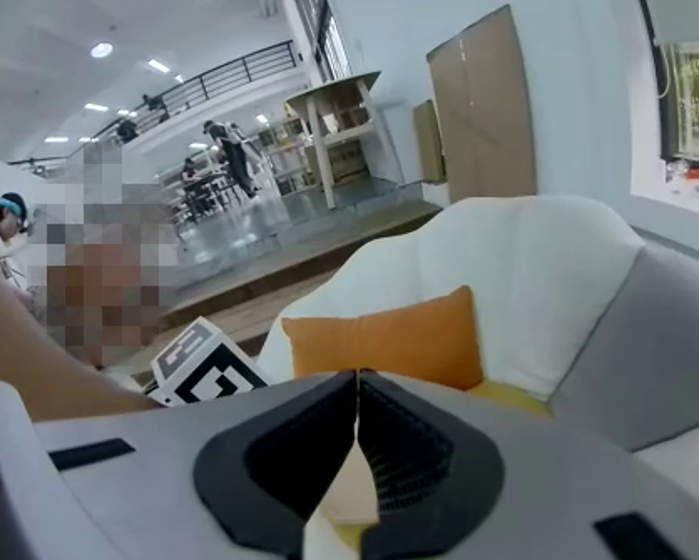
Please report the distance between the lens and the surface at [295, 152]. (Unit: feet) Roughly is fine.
Approx. 9 feet.
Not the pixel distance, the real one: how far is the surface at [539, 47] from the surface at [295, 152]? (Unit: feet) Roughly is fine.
Approx. 9 feet.
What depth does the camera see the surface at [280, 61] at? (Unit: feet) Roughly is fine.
Approx. 15 feet.
